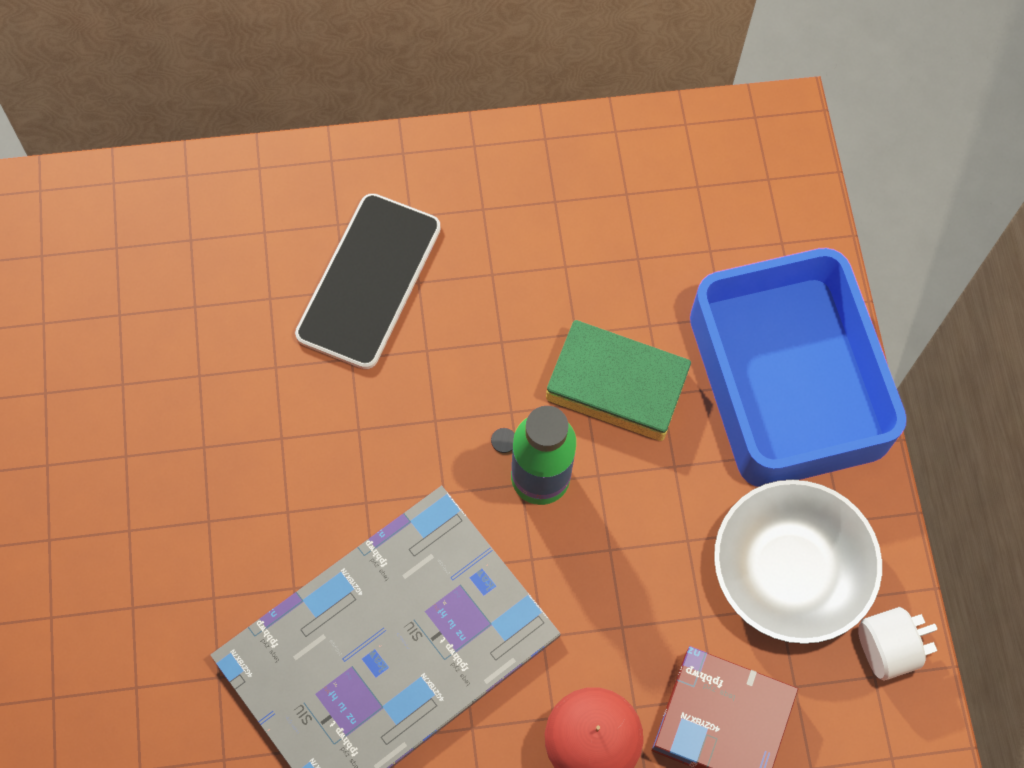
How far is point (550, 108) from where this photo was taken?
1.348 m

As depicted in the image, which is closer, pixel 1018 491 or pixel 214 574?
pixel 214 574

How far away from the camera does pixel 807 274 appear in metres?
1.278

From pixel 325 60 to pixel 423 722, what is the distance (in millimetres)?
735

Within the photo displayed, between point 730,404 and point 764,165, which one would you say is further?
point 764,165

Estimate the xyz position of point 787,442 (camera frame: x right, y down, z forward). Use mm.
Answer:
(214, 45, 1240)

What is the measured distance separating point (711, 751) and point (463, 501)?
0.262 m

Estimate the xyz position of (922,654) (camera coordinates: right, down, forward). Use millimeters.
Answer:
(295, 194, 1148)

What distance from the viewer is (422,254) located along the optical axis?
1.286m

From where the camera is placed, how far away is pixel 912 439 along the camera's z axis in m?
2.137

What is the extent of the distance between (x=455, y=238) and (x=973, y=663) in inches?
41.06

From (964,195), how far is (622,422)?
51.54 inches

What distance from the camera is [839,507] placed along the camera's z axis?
1201 mm

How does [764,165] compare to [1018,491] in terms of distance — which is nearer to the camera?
[764,165]

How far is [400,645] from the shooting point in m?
1.168

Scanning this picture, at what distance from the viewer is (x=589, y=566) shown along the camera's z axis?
1.203 metres

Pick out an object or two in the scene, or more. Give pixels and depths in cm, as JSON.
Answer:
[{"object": "tray", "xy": [796, 367], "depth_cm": 126.3}, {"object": "sponge", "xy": [618, 380], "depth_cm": 123.2}]

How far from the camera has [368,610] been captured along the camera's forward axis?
3.860 ft
